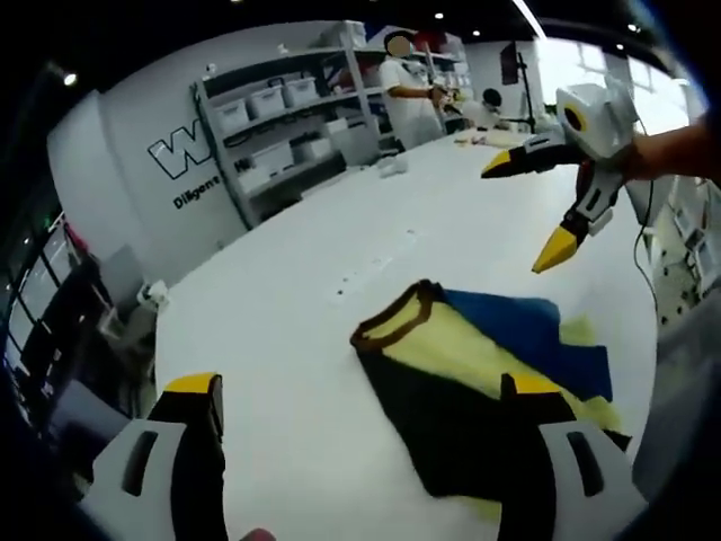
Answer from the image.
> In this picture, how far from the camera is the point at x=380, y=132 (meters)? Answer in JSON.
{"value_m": 2.354}
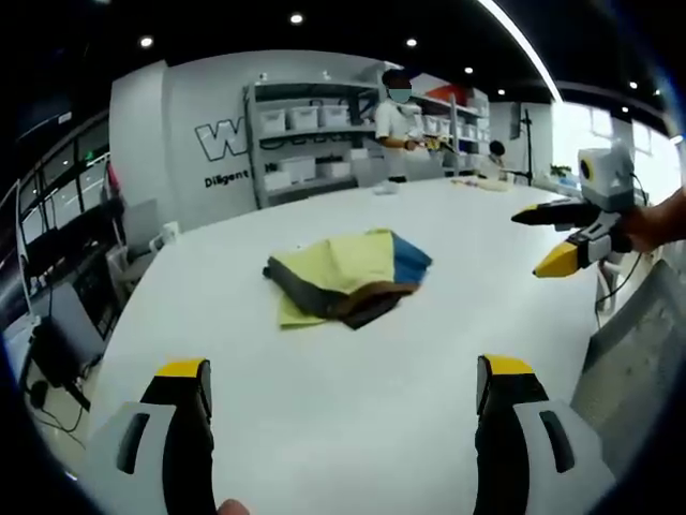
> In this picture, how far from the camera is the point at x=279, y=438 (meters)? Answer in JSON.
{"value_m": 0.148}
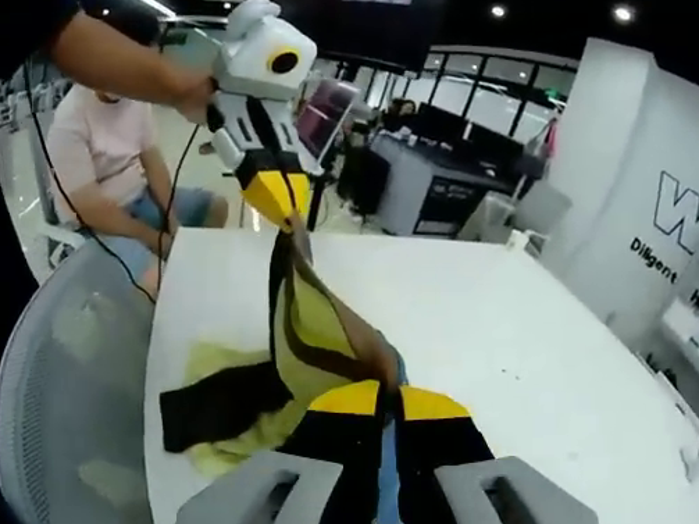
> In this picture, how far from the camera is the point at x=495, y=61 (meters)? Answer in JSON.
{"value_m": 3.243}
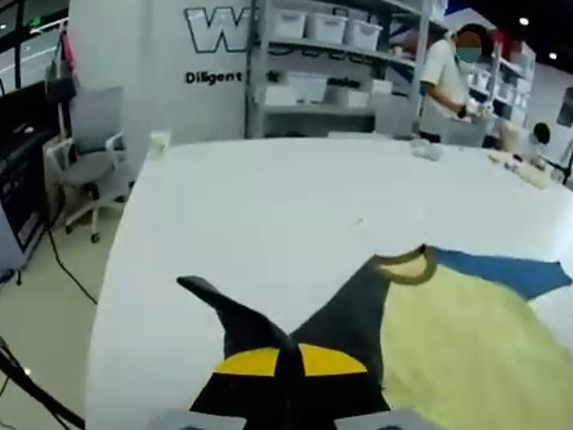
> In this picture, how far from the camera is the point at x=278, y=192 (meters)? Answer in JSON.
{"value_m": 0.630}
